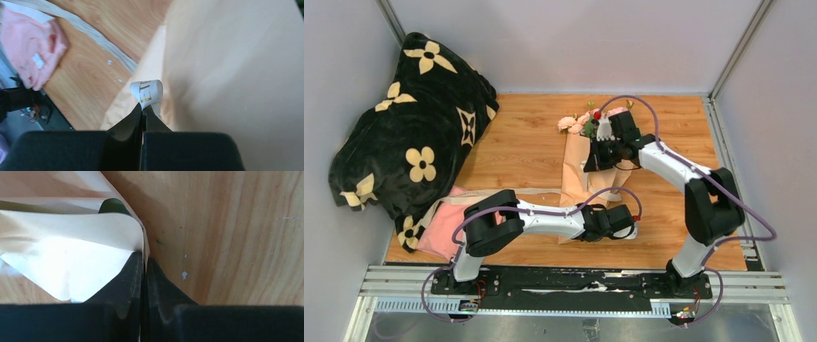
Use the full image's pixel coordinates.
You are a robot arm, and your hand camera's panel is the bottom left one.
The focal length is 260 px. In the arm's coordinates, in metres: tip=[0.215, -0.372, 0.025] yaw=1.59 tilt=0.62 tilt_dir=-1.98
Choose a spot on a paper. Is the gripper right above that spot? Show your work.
Paper: at (69, 243)
Going straight down, the gripper lands at: (156, 249)
Offset right in the picture: about -0.053 m
Offset up in the picture: about -0.005 m (as if seen from straight overhead; perspective puts the point's pixel above the landing spot)
Picture right, in the arm's axes = (cos(yaw), sin(yaw)) = (cos(1.59), sin(1.59)) = (-0.019, 1.000)
Picture up, in the arm's axes = (-sin(yaw), cos(yaw)) = (-1.000, -0.019)
Move = offset right * picture right + offset up * picture up = -0.053 * (-0.019, 1.000) + (-0.005) * (-1.000, -0.019) = (0.006, -0.053) m
Target = tip + move = (0.215, -0.372) + (0.006, -0.053) = (0.221, -0.425) m
Length of the move = sqrt(0.006^2 + (-0.053)^2) = 0.053 m
Lined up (within 0.02 m)? 0.053 >= 0.02, so no
